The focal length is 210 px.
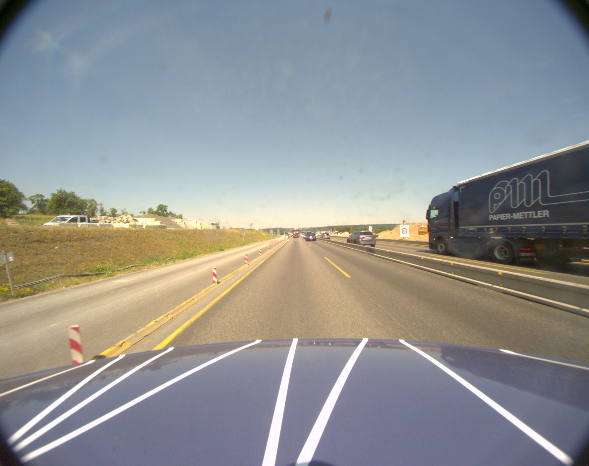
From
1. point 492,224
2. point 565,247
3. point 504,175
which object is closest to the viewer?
point 565,247

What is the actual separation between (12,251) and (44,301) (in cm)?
667

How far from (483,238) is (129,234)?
23321 millimetres

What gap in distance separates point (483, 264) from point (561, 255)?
2547 millimetres

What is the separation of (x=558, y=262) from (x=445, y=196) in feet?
19.1

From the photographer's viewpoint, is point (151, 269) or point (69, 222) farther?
point (69, 222)

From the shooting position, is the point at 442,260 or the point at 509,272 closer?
the point at 509,272

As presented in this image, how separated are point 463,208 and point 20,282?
63.5 feet

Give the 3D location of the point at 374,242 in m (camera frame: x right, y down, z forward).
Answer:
(6.85, 0.60, 18.05)

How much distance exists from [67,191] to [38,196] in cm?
1815

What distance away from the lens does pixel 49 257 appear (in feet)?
33.8

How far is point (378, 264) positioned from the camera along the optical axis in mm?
10361

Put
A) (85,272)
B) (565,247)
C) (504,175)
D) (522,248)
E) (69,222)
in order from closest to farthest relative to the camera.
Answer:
(565,247), (522,248), (504,175), (85,272), (69,222)

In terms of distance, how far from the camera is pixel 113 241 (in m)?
14.7

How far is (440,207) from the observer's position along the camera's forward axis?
12478 millimetres

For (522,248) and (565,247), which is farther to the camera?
(522,248)

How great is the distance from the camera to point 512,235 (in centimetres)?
824

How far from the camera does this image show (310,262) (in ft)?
38.2

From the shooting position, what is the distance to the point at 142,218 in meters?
44.4

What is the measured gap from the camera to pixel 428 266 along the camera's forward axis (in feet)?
24.8

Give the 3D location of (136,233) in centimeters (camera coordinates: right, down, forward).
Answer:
(-1369, -12, 1780)

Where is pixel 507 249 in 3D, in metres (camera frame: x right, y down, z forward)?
(8.65, 0.56, 8.45)

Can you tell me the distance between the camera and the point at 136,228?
66.7ft
